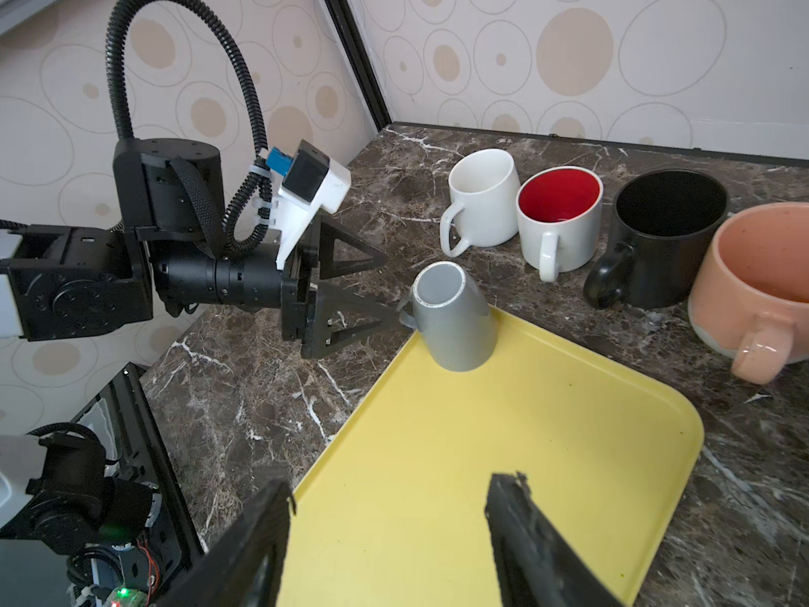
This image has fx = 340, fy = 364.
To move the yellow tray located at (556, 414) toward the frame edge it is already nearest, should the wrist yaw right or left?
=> Left
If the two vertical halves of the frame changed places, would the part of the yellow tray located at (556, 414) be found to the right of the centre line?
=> No
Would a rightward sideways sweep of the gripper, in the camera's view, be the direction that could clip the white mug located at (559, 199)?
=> Yes
